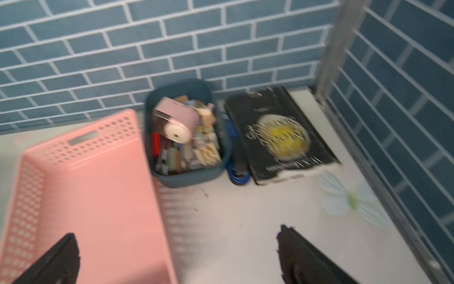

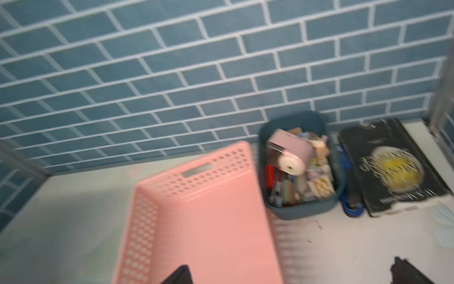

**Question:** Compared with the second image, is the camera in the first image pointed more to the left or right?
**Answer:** Right

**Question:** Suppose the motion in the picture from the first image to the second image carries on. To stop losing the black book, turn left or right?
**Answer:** Right

